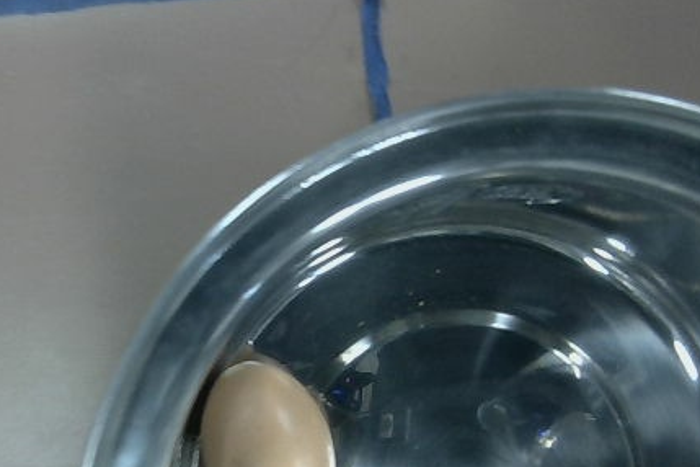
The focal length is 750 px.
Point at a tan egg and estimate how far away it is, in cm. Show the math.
Position in the image: (268, 448)
Endpoints: (201, 449), (333, 449)
Span in the image = 333 - 201 = 132 px
Real span ≈ 4.6 cm
Depth = focal length · real span / span in the image = 750 · 4.6 / 132 = 26.1 cm
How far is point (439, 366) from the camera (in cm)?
31.0
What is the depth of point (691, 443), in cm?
29.8
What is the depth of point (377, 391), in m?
0.31
